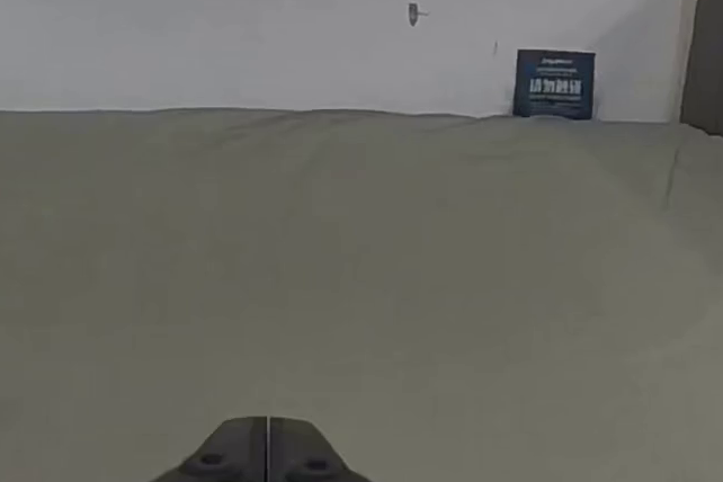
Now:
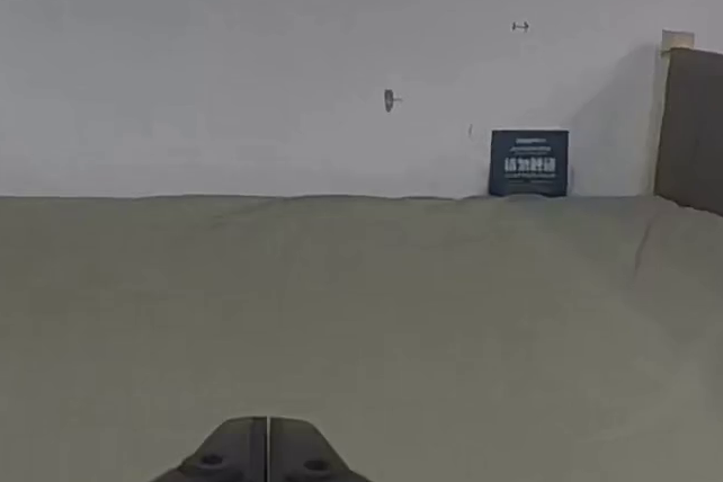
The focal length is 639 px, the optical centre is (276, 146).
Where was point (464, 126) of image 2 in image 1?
[488, 44]
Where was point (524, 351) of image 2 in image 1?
[561, 269]
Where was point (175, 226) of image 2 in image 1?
[192, 141]
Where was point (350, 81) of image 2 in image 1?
out of view
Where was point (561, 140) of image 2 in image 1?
[587, 62]
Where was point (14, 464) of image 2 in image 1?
[29, 384]
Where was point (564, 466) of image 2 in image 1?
[611, 387]
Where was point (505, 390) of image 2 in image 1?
[544, 307]
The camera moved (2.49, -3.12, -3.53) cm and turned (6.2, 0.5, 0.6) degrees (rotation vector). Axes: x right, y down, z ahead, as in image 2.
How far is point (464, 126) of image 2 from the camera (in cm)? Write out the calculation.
Match in image 1: (488, 44)
Lens distortion: too large to triangulate
Estimated depth: about 127.1 cm
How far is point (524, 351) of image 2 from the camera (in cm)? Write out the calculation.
Match in image 1: (561, 269)
Lens distortion: too large to triangulate
Estimated depth: about 64.6 cm
